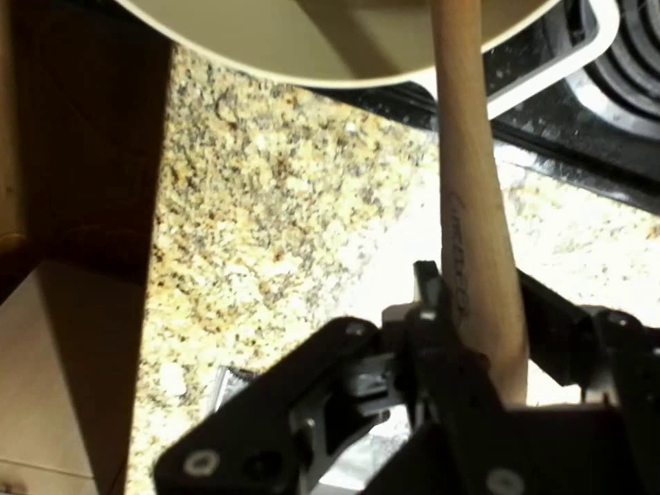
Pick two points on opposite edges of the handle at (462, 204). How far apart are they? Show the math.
Physical size ≈ 1.8 cm
Opposite edges: (440, 208), (502, 199)
Apparent size = sqrt((502 - 440)^2 + (208 - 199)^2) = 63 px
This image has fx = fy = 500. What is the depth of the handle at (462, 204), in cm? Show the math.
Depth = focal length * physical size / apparent size = 500 * 1.8 / 63 = 14.3 cm
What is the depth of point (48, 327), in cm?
136.3
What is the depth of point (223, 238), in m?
0.49
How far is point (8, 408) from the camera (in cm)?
118.2
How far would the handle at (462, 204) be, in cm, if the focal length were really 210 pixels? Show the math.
Depth = focal length * physical size / apparent size = 210 * 1.8 / 63 = 6.0 cm
